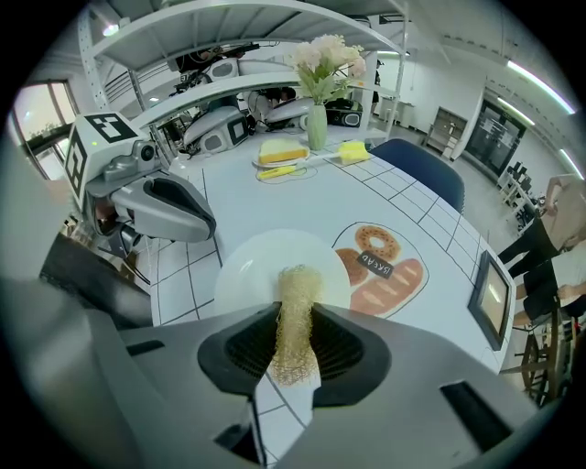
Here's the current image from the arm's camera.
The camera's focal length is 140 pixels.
I need to know which is nearer the camera, point x=216, y=289 or point x=366, y=218. Reply in plain English. Point x=216, y=289 is in front.
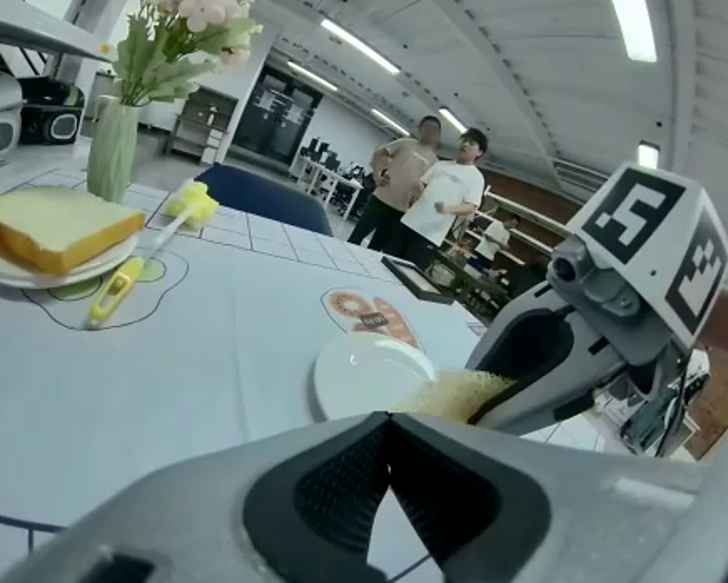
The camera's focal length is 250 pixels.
I need to know which is nearer the camera, the scrubber at x=455, y=396 or the plate at x=359, y=371. Reply in plain English. The scrubber is in front.
